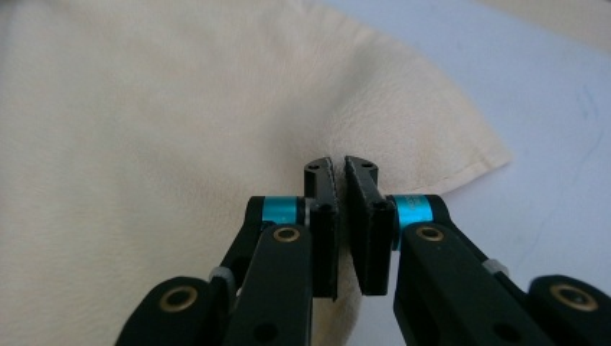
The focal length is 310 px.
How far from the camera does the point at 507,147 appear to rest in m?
0.152

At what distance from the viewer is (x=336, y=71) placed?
0.608 ft

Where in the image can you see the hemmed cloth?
(180, 123)

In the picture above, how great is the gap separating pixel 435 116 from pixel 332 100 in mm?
54

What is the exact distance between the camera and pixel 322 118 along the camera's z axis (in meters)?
0.163

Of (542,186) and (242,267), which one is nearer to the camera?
(242,267)

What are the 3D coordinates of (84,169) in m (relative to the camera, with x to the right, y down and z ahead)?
(-0.121, -0.002, 0.170)

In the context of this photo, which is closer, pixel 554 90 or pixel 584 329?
pixel 584 329

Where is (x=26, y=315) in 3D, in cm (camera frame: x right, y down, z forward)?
(-12.1, 6.2, 13.6)

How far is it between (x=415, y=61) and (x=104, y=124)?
0.605 feet

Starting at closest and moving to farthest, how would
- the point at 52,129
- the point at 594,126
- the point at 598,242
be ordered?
the point at 598,242 < the point at 594,126 < the point at 52,129

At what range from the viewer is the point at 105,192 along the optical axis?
163 millimetres

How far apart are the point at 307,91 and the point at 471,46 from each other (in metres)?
0.101

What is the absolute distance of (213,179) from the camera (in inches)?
6.30

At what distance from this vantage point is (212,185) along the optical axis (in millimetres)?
159

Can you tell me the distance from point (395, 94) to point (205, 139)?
0.342 ft

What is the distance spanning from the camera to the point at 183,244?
0.146m

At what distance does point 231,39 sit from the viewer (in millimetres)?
207
